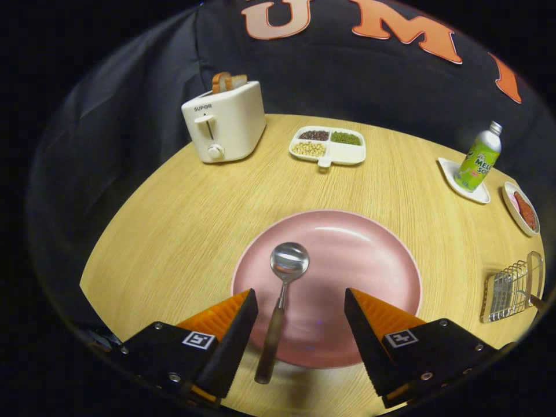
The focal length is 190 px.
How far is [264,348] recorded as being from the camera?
0.12m

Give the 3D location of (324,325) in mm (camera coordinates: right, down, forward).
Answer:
(45, 142, 160)

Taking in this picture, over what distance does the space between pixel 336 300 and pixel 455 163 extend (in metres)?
0.48

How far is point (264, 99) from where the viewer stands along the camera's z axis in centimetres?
66.2

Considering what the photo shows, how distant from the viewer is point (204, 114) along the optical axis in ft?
0.96

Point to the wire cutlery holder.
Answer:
(511, 288)

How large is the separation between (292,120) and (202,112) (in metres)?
0.34

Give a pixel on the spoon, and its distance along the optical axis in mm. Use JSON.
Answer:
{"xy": [280, 301], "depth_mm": 172}

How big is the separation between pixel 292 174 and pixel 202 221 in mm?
184

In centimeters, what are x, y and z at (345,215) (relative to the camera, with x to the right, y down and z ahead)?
(8.7, 1.0, 23.5)

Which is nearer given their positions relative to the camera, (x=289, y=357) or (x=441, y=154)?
(x=289, y=357)

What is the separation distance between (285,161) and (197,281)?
297 millimetres

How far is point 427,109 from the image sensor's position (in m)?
0.37

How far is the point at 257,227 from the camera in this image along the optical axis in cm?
26.8

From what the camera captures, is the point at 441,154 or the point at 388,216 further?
the point at 441,154

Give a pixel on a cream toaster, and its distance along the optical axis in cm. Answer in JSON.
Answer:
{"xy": [224, 123], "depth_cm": 31.1}

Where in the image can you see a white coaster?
[477,196]

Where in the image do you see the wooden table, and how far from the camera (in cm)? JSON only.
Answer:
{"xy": [180, 231], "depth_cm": 28.0}

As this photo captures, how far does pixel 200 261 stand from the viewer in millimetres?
240

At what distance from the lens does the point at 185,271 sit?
9.07 inches

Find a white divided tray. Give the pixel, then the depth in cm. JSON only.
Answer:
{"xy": [328, 146], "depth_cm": 37.7}

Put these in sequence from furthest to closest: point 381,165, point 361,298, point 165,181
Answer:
1. point 165,181
2. point 381,165
3. point 361,298

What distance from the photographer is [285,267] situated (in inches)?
8.11
